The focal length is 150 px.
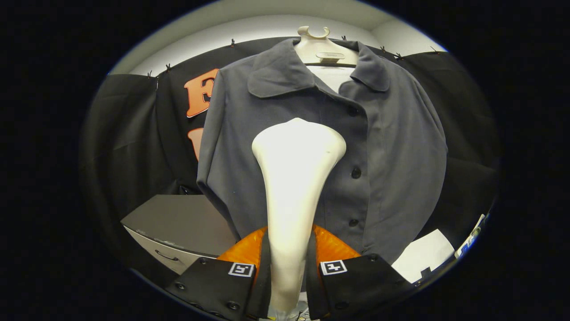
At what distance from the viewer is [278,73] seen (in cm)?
17.1

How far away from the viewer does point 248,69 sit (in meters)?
0.185

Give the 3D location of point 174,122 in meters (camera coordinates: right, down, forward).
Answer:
(-0.868, -0.384, 0.808)

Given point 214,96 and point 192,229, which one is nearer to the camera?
point 214,96

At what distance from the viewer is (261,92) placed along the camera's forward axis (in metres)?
0.182

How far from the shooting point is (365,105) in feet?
0.597

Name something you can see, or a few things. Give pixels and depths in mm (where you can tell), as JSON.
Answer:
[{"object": "grey shirt", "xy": [341, 193], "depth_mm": 204}, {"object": "white plastic garment steamer", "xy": [293, 179], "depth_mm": 121}, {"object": "hanger", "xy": [324, 49]}]

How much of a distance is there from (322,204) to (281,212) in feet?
0.383

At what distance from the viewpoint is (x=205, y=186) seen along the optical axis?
169 millimetres

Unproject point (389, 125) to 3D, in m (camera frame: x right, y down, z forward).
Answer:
(0.164, -0.077, 0.187)

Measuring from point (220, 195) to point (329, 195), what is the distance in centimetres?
15.4

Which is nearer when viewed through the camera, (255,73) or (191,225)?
(255,73)

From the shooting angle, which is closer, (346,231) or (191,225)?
(346,231)

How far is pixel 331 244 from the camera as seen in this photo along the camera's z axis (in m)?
0.093

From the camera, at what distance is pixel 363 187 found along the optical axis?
19.7 centimetres

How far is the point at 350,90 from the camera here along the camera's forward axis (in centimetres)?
17.5

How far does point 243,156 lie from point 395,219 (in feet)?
1.015

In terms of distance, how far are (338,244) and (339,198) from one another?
0.397 feet
